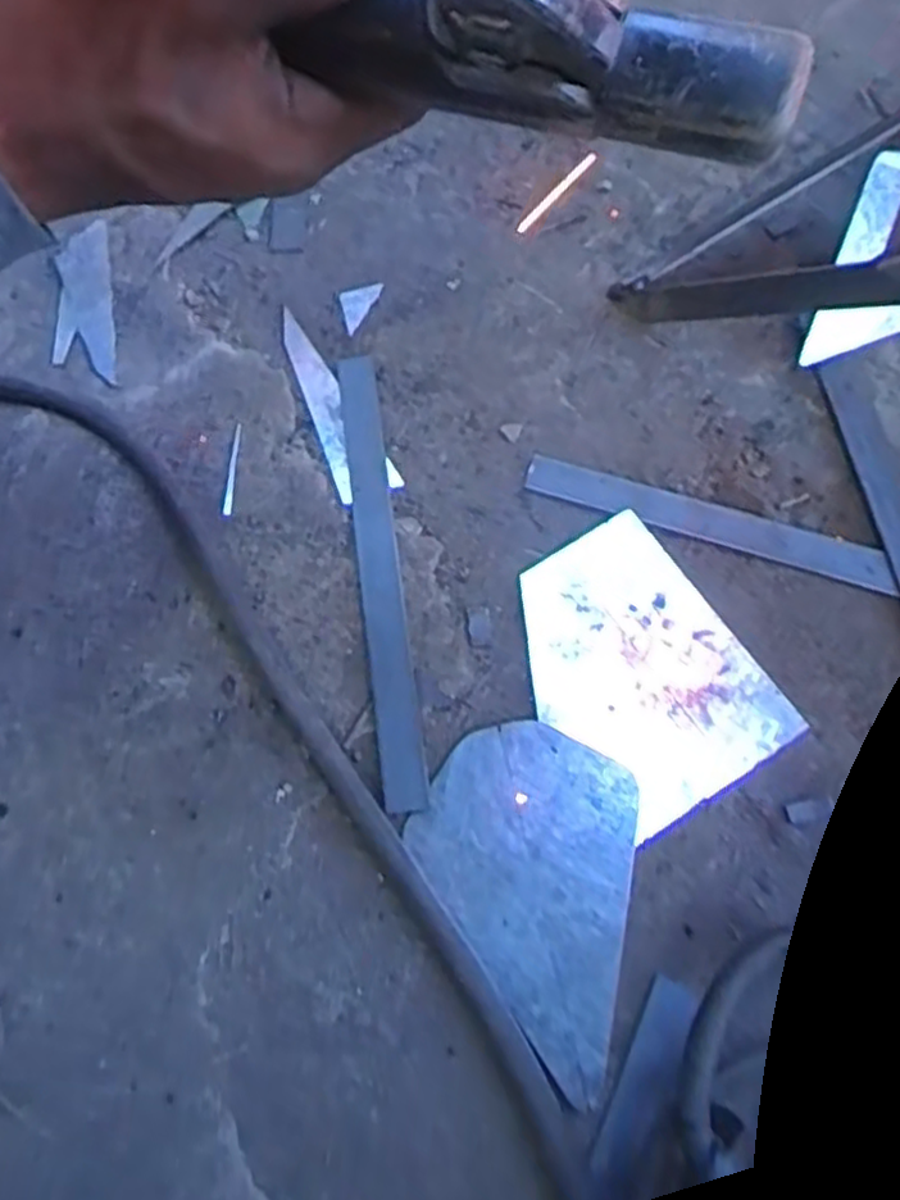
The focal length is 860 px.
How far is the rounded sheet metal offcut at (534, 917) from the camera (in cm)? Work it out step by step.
Edges: (436, 774), (609, 1055)
True size ≈ 16.5 cm
Apparent size = √((609 - 436)² + (1055 - 774)²) = 330 px
Distance = focal length · true size / apparent size = 860 · 16.5 / 330 = 43.0 cm
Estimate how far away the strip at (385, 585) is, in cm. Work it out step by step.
Edges: (351, 359), (408, 814)
True size ≈ 26.9 cm
Apparent size = √((408 - 351)² + (814 - 359)²) = 459 px
Distance = focal length · true size / apparent size = 860 · 26.9 / 459 = 50.4 cm
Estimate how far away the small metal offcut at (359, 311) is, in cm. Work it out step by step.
Edges: (338, 300), (383, 288)
True size ≈ 3.2 cm
Apparent size = √((383 - 338)² + (300 - 288)²) = 47 px
Distance = focal length · true size / apparent size = 860 · 3.2 / 47 = 58.6 cm
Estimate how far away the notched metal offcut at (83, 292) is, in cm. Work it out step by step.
Edges: (101, 220), (101, 379)
True size ≈ 10.9 cm
Apparent size = 379 - 220 = 159 px
Distance = focal length · true size / apparent size = 860 · 10.9 / 159 = 59.0 cm
